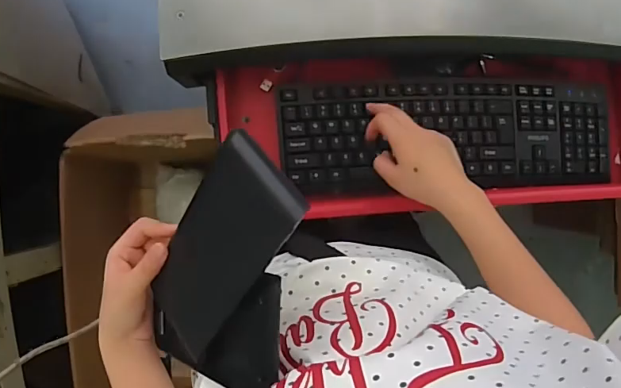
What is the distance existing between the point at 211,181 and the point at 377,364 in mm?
170

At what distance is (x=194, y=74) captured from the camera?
0.549m

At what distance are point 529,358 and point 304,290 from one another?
7.42 inches

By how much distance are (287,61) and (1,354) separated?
2.038ft

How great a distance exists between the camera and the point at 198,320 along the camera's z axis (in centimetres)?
33.7

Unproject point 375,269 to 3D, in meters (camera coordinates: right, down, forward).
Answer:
(0.054, 0.062, 0.397)

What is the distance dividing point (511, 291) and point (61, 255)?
83.0cm

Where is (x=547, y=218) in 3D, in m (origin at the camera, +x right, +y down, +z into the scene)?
(0.657, 0.052, 1.237)

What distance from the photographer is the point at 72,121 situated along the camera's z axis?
2382mm

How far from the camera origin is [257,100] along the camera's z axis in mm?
588

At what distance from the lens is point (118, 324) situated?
36.8 centimetres

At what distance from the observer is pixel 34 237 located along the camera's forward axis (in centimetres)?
224.6

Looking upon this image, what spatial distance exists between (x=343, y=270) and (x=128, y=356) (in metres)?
0.195

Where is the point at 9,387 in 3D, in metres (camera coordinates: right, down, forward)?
(-0.481, 0.298, 0.622)

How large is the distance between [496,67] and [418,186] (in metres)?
0.246

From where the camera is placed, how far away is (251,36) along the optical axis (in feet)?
1.670

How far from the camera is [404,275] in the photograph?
0.395 metres

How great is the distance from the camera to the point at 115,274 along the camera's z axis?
37.0 cm
